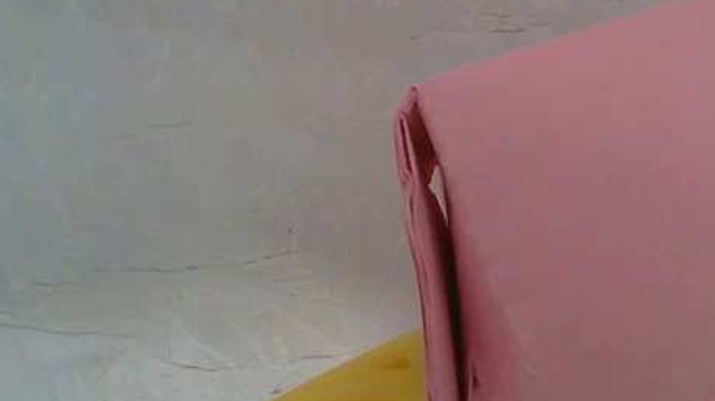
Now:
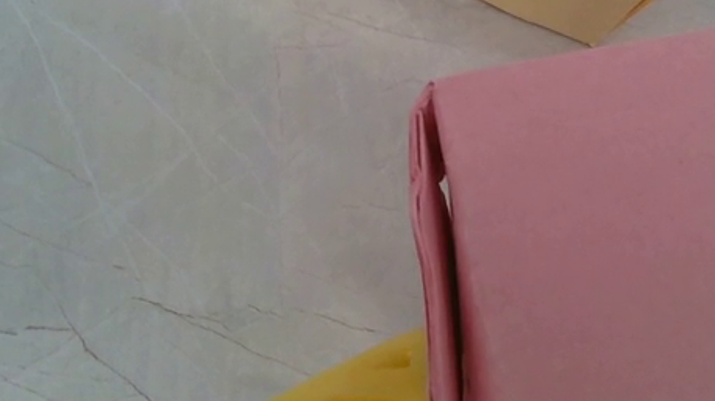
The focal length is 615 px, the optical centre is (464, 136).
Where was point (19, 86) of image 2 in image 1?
out of view
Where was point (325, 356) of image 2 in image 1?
[146, 311]
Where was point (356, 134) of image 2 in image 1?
[108, 49]
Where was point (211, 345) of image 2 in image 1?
[2, 340]
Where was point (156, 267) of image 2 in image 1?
out of view
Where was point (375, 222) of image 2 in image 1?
[162, 146]
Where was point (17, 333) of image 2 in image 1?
out of view
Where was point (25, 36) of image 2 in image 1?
out of view
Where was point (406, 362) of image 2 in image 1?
on the gripper
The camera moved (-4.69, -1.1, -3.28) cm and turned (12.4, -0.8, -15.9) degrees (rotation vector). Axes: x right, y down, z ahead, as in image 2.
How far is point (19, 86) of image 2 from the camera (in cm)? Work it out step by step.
Same point in image 1: out of view, so can't triangulate
Depth ~ 16.2 cm
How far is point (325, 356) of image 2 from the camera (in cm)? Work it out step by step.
Same point in image 1: (146, 311)
Lens distortion: small
With the camera's turn undone = (146, 311) rotated by (-12.4, 0.8, 15.9) degrees = (77, 359)
Shift in x = 77 - 325 = -248 px
Pixels from centre = 77 - 464 = -387 px
Depth = (focal length * move right - pixels from centre * move ahead) / shift = (615 * (-4.69) - (-387) * (-3.28)) / (-248) = (-2884.35 - 1269.36) / (-248) = -4153.71 / (-248) = 16.7 cm
